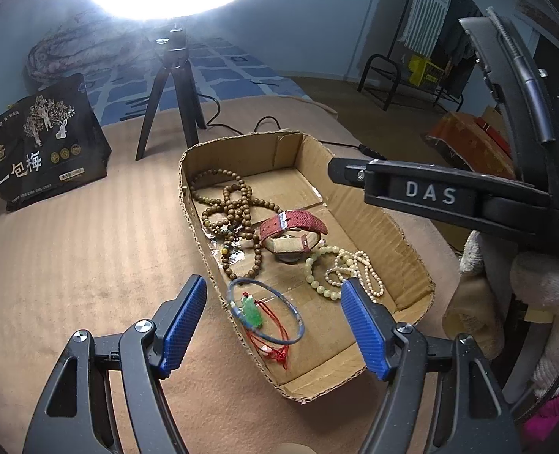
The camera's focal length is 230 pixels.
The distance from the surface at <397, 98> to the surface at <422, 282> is 85 in.
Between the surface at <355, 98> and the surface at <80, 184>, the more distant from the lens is the surface at <355, 98>.
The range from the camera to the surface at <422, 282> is 8 in.
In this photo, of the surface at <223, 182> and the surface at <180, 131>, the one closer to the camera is the surface at <223, 182>.
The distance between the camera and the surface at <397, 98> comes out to 67 in.
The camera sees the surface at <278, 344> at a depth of 7 in.
